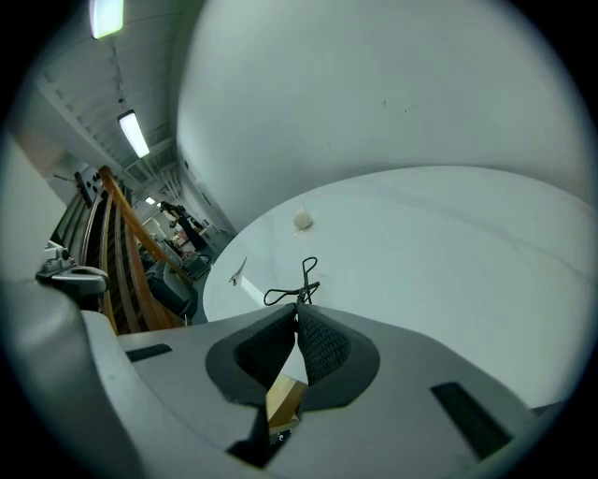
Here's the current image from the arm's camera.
nearer of the surface at (x=217, y=189) and the surface at (x=337, y=123) ... The surface at (x=337, y=123).
the surface at (x=325, y=156) z-depth ... 55.3 centimetres.
the surface at (x=351, y=200) distance to camera ... 36.2 centimetres.
camera distance the surface at (x=382, y=239) minus the surface at (x=391, y=271) ... 4.9 centimetres.
direct distance the surface at (x=203, y=163)–the surface at (x=391, y=271) ... 220.8 centimetres.
